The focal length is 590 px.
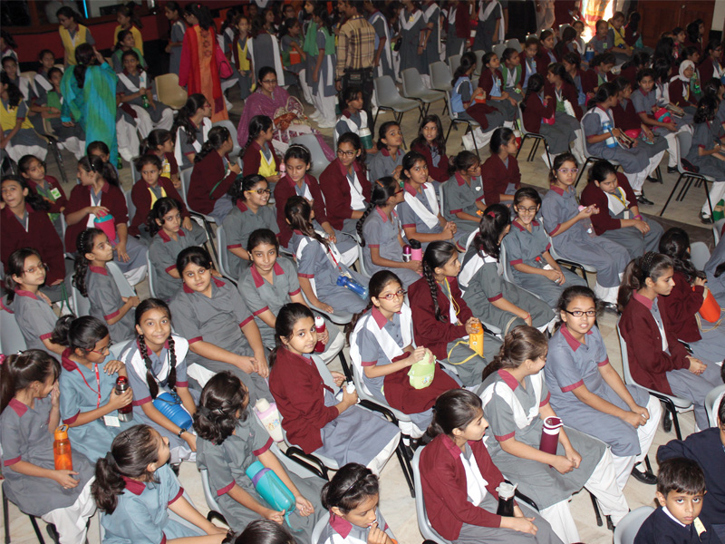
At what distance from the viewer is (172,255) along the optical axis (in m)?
4.08

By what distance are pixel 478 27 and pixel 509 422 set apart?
31.3ft

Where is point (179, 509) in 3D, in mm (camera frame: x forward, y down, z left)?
(2521, 1006, 775)

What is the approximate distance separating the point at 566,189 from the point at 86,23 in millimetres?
10200

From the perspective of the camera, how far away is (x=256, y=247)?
3594 mm

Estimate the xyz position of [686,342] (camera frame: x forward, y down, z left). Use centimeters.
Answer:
(369, 44, -201)

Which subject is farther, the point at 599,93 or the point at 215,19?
the point at 215,19

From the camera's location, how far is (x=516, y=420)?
9.16 ft

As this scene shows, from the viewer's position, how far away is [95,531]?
3076mm

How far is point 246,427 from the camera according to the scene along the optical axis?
8.56 ft

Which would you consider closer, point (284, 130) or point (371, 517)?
point (371, 517)

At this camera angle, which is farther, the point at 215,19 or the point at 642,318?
the point at 215,19

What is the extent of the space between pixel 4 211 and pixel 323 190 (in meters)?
2.35

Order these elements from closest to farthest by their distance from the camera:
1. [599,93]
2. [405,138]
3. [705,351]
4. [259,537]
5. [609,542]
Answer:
[259,537] → [609,542] → [705,351] → [599,93] → [405,138]

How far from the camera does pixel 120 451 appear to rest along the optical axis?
226 cm

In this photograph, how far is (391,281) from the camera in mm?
3080

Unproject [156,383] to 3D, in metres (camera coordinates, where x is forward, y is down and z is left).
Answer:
(3.06, 0.58, 1.06)

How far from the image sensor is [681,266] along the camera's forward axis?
3.66 meters

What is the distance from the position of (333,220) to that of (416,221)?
0.70 m

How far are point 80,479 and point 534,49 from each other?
24.4 ft

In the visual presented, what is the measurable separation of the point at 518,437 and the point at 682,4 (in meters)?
12.1

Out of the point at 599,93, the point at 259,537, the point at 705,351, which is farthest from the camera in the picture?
the point at 599,93

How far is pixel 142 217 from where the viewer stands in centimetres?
475
